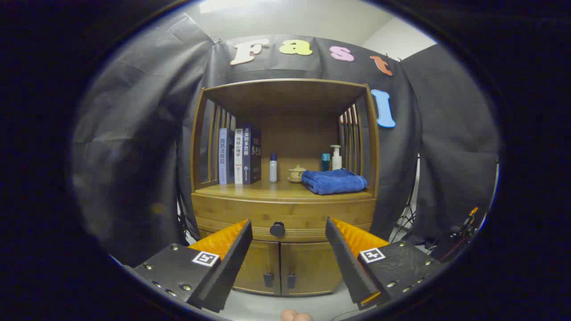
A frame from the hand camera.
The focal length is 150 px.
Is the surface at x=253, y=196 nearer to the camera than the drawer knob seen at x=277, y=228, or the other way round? drawer knob seen at x=277, y=228
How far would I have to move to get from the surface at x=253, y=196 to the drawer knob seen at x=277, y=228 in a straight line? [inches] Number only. 4.8
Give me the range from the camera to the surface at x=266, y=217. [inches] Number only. 13.9
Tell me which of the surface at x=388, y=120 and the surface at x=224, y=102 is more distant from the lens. surface at x=388, y=120
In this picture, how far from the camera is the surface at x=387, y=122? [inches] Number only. 29.1
